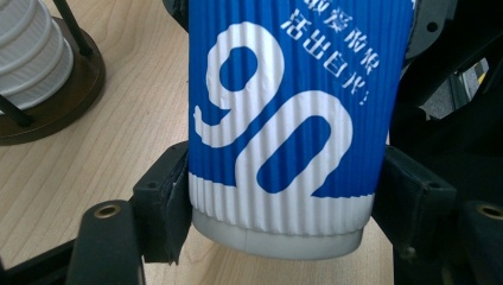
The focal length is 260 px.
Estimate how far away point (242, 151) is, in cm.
6.2
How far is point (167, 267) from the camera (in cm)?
14.8
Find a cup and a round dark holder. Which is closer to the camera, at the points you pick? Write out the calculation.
Cup: at (295, 63), depth ~ 5.6 cm
Round dark holder: at (33, 122), depth ~ 16.2 cm
Compare the depths: 5.6 < 16.2
Closer: cup
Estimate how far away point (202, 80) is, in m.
0.063
